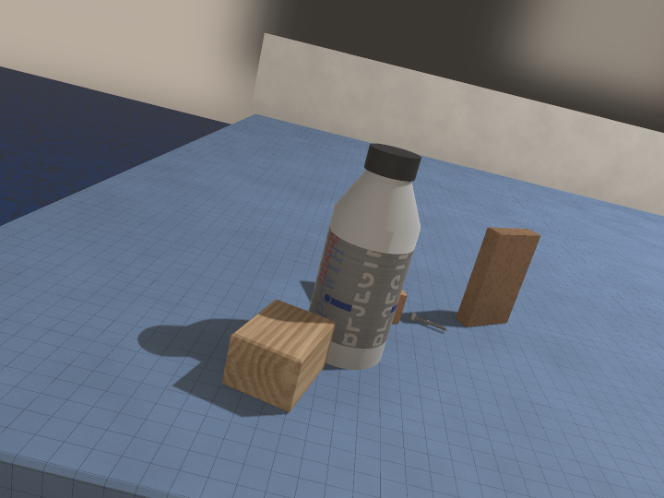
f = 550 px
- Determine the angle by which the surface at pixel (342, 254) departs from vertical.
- 0°
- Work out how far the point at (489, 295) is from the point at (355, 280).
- 15.5 centimetres
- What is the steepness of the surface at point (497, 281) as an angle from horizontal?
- 90°
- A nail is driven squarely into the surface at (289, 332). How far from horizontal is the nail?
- 90°
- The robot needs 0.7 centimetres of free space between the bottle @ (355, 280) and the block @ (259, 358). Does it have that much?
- nope
